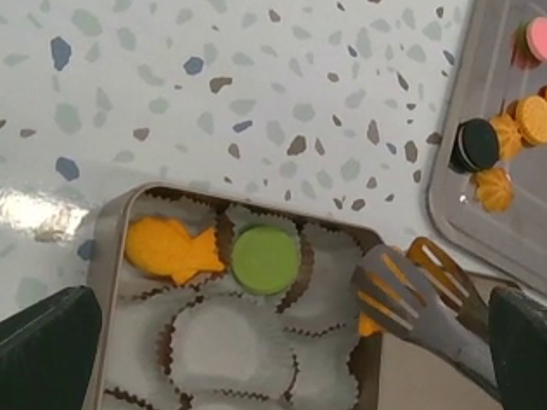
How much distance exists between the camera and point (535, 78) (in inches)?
25.48

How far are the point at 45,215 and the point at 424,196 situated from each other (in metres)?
0.299

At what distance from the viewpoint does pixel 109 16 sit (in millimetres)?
447

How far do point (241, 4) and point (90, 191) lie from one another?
18.0 cm

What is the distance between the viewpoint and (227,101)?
48.0 cm

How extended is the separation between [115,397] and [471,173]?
1.158 ft

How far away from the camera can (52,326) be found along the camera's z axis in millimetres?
127

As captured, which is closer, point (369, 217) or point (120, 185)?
point (120, 185)

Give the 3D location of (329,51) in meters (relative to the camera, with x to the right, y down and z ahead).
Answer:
(0.045, -0.122, 0.530)

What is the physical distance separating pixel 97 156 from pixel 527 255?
0.392 m

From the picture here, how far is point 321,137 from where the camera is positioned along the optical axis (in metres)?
0.514

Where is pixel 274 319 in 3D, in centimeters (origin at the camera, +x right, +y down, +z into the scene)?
(0.1, 7.5, 44.6)

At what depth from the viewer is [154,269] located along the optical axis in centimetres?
41.7

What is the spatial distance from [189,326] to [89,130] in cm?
13.7

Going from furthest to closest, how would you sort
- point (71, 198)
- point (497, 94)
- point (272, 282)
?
point (497, 94)
point (272, 282)
point (71, 198)

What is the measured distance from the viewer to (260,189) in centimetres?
48.3

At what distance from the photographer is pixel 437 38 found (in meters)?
0.590

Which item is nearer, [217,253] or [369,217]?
[217,253]

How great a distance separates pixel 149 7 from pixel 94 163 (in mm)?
116

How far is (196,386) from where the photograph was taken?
1.373 feet

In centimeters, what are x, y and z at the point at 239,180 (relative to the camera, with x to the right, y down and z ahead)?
(-2.3, -1.7, 47.6)

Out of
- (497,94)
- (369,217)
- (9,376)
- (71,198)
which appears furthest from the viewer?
(497,94)

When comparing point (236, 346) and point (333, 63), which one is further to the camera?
point (333, 63)
